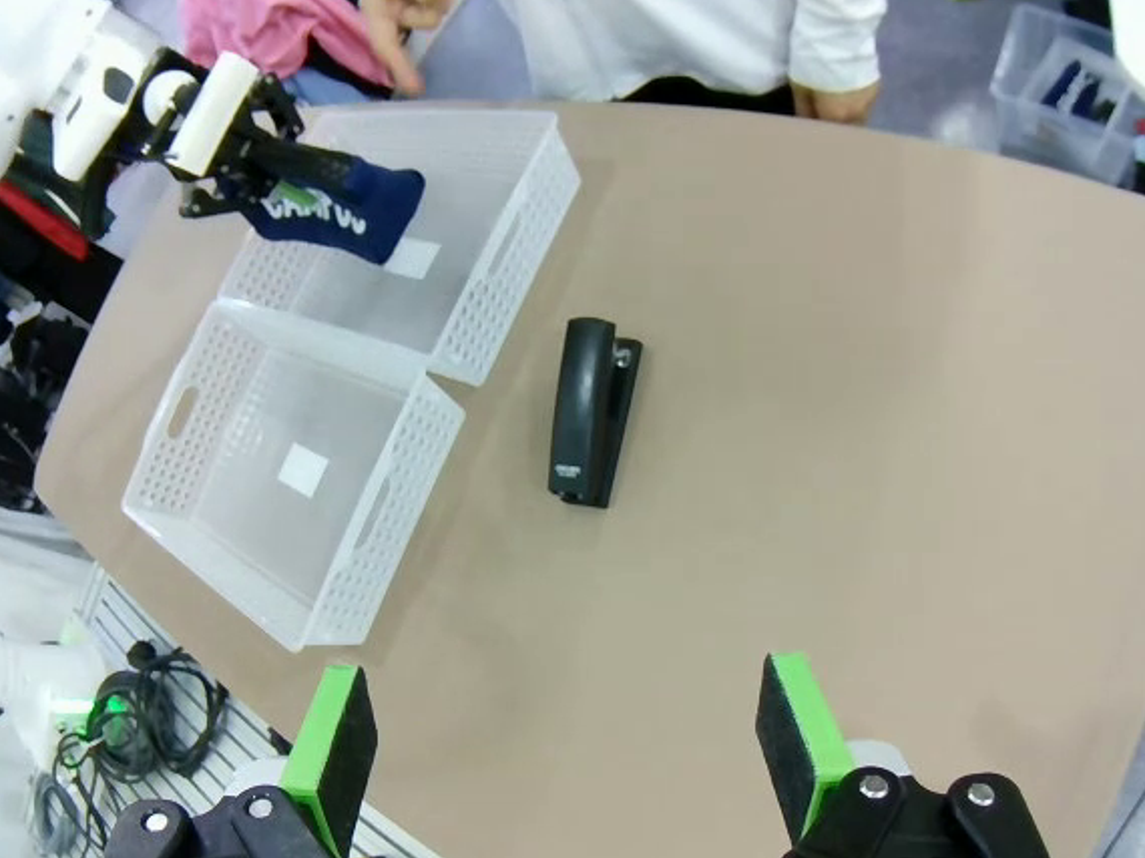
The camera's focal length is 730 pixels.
Input: How big is the black stapler at <601, 364> along its longest side? No need to be exact.
Output: 12 cm
Input: what is distance of the black stapler at <601, 364> to the camera
No need to be exact.
Output: 45 cm
